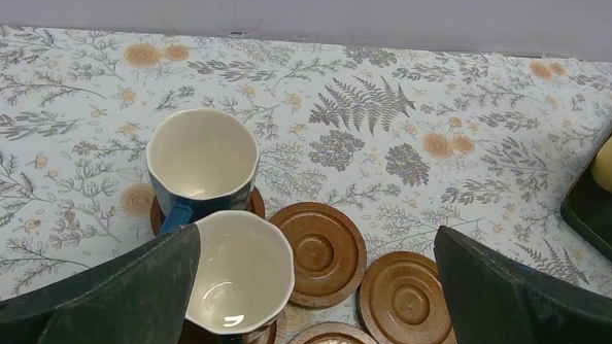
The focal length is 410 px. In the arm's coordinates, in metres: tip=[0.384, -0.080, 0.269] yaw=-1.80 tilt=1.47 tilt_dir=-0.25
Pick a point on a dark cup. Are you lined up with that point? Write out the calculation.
Dark cup: at (239, 271)
Going straight down, the gripper lands at: (268, 331)
Error right in the image ≈ -0.023 m
Error up in the image ≈ 0.040 m
Image right, in the arm's axes = (cos(yaw), sin(yaw)) = (cos(-1.80), sin(-1.80)) = (-0.227, -0.974)
Image up, in the arm's axes = (-sin(yaw), cos(yaw)) = (0.974, -0.227)
Move = error right × image right + error up × image up = -0.023 × (-0.227, -0.974) + 0.040 × (0.974, -0.227) = (0.044, 0.013) m
Target = tip + move = (0.384, -0.080) + (0.044, 0.013) = (0.428, -0.067) m
Distance to move = √(0.044² + 0.013²) = 0.046 m
Lined up (within 0.02 m)? 0.046 ≥ 0.02, so no
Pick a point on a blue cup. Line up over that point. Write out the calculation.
Blue cup: at (202, 155)
Going straight down, the gripper lands at: (268, 331)
Error right in the image ≈ -0.065 m
Error up in the image ≈ 0.136 m
Image right, in the arm's axes = (cos(yaw), sin(yaw)) = (cos(-1.80), sin(-1.80)) = (-0.227, -0.974)
Image up, in the arm's axes = (-sin(yaw), cos(yaw)) = (0.974, -0.227)
Move = error right × image right + error up × image up = -0.065 × (-0.227, -0.974) + 0.136 × (0.974, -0.227) = (0.147, 0.032) m
Target = tip + move = (0.384, -0.080) + (0.147, 0.032) = (0.531, -0.048) m
Distance to move = √(0.147² + 0.032²) = 0.150 m
Lined up before the move (within 0.02 m)? 0.150 ≥ 0.02, so no
